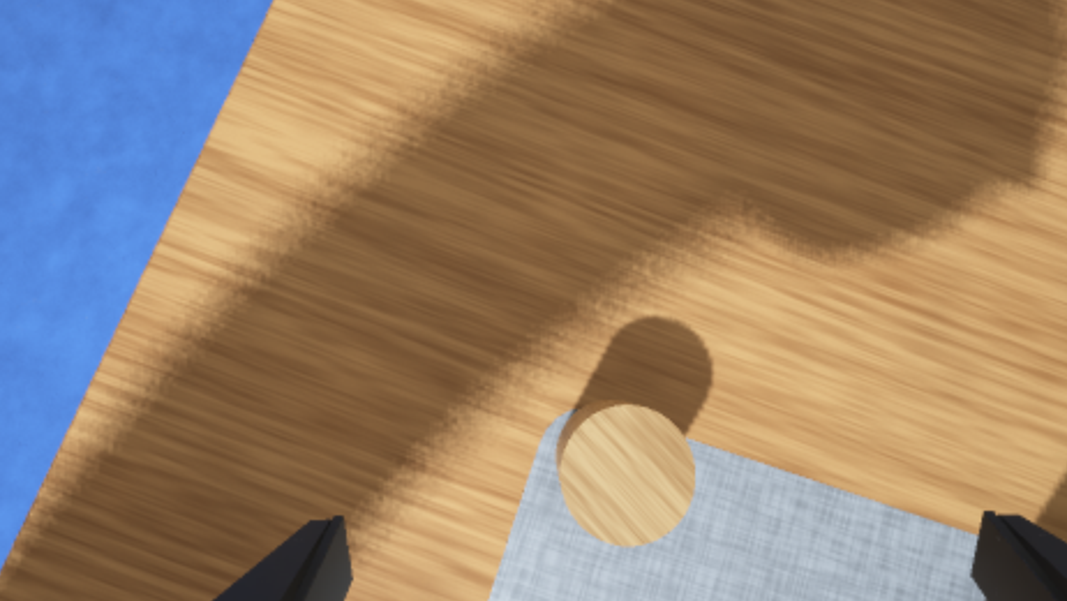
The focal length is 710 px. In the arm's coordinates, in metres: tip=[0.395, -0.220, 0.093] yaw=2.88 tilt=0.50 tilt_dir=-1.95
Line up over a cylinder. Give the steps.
Cylinder: pixel (624, 472)
Going straight down, the gripper lands at: (594, 457)
Offset right in the picture ≈ 0.008 m
Offset up in the picture ≈ -0.004 m
Picture right, in the arm's axes = (cos(yaw), sin(yaw)) = (cos(2.88), sin(2.88)) = (-0.966, 0.259)
Picture up, in the arm's axes = (-sin(yaw), cos(yaw)) = (-0.259, -0.966)
Move = offset right × picture right + offset up × picture up = 0.008 × (-0.966, 0.259) + (-0.004) × (-0.259, -0.966) = (-0.007, 0.006) m
Target = tip + move = (0.395, -0.220) + (-0.007, 0.006) = (0.388, -0.214) m
Distance to move = √((-0.007)² + 0.006²) = 0.009 m
Lined up already (within 0.02 m)? 0.009 < 0.02, so yes
